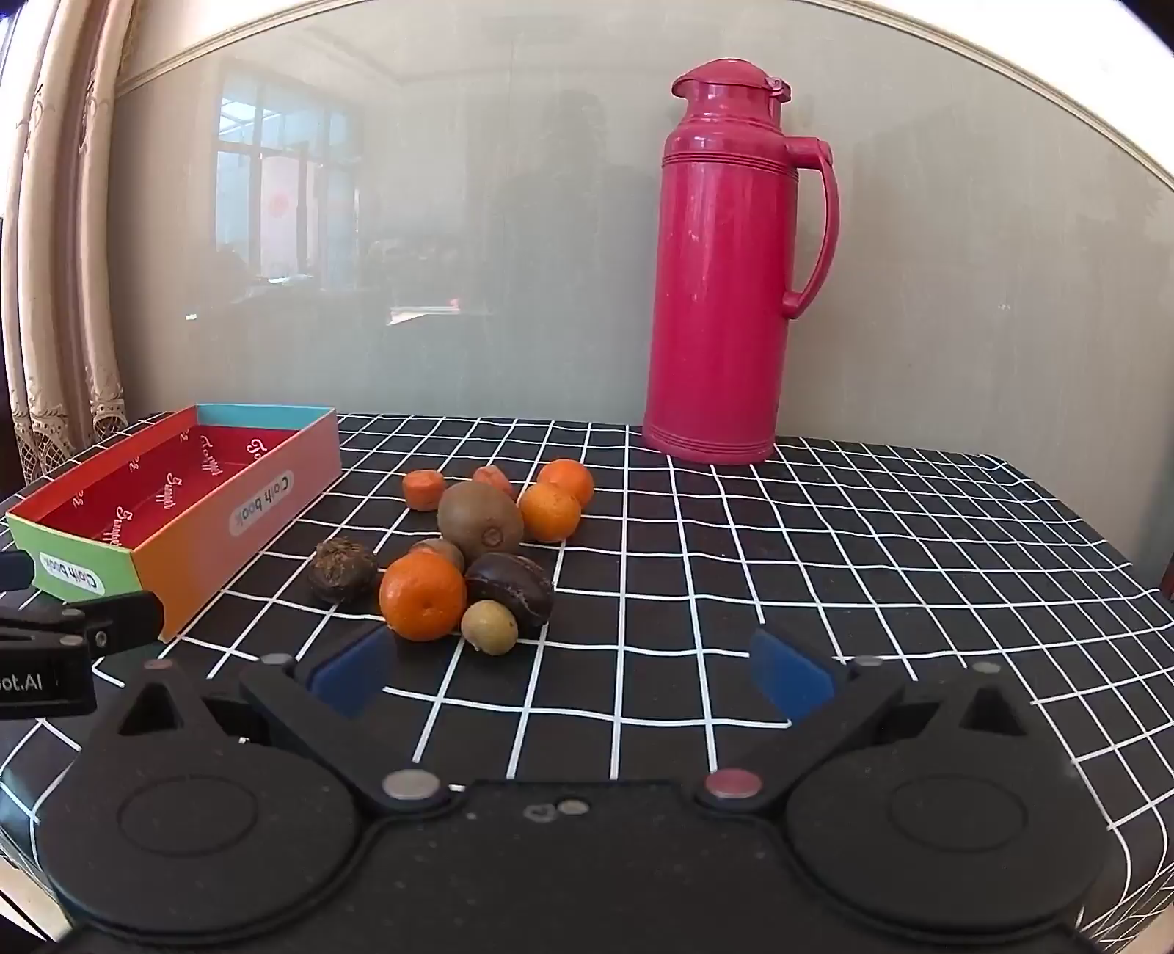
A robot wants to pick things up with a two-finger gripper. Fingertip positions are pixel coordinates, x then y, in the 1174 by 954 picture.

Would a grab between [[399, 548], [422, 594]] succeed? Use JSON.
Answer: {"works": false, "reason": "misses"}

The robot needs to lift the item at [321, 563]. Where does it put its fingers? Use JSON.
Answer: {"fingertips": [[286, 606], [399, 558]]}

